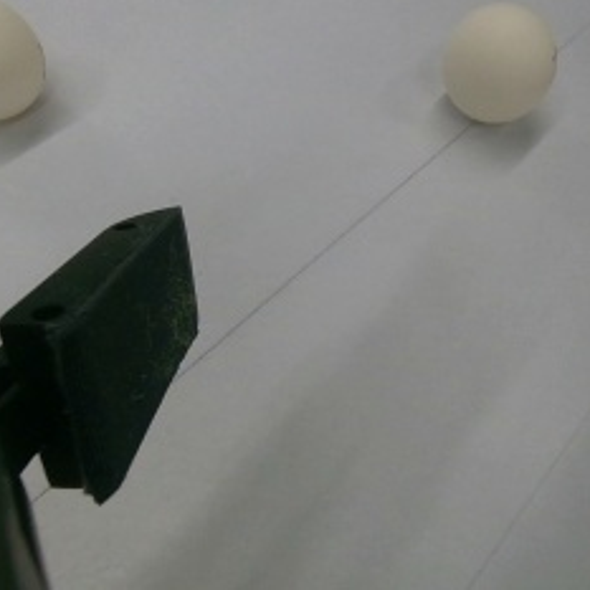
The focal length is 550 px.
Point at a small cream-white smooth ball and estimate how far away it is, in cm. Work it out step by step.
Pixel: (500, 54)
Edge pixels: (444, 63), (555, 63)
Span in the image = 555 - 444 = 111 px
Actual span: about 3.8 cm
Depth = focal length * actual span / span in the image = 550 * 3.8 / 111 = 18.8 cm
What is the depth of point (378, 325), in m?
0.17
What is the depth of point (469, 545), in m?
0.14
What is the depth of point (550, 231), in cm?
18.9
